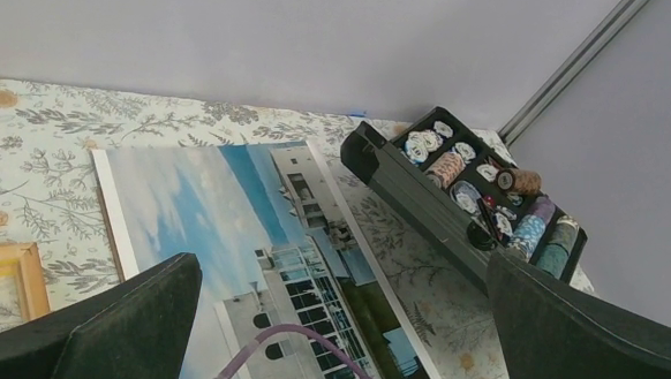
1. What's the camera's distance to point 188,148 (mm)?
approx. 626 millimetres
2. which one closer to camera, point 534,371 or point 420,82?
point 534,371
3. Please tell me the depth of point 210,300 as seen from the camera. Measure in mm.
approx. 511 millimetres
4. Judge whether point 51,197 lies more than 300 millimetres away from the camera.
yep
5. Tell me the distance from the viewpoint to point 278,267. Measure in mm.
approx. 572 millimetres
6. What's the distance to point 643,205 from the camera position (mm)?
approx. 809 millimetres
